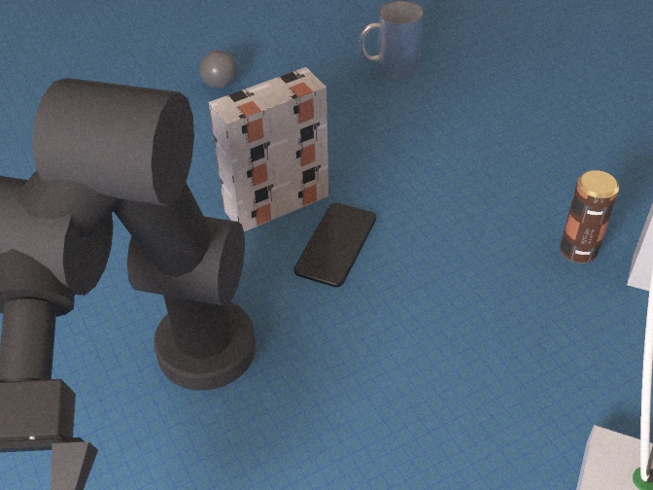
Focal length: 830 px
Q1. Is distance camera to the box located at (272, 147) smaller than 160 centimeters? Format: JSON
A1. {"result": true}

Q2. is the camera less than 200 centimeters away from the mug located at (396, 40)
Format: JSON
A2. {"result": true}

Q3. Which would the camera see as farther away: the phone located at (335, 245) or the ball located at (218, 69)? Format: JSON
A3. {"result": "ball"}

